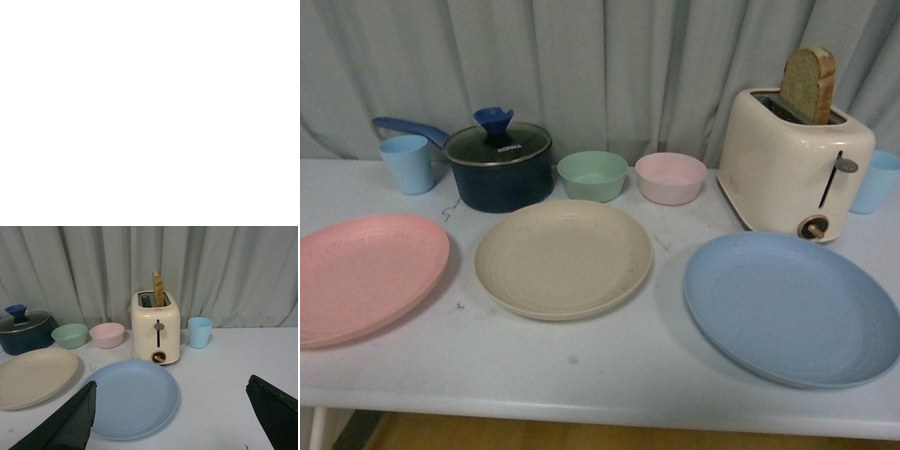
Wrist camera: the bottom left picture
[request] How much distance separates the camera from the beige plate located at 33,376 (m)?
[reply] That's 0.494 m.
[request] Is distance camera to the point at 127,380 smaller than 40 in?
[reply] Yep
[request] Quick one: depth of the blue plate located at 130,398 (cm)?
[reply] Looks like 42.2 cm.
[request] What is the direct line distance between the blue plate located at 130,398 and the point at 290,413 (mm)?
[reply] About 377 mm, straight-line.
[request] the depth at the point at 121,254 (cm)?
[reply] Estimated at 55.4 cm.
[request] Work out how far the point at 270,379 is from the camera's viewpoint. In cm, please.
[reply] The depth is 47.3 cm.
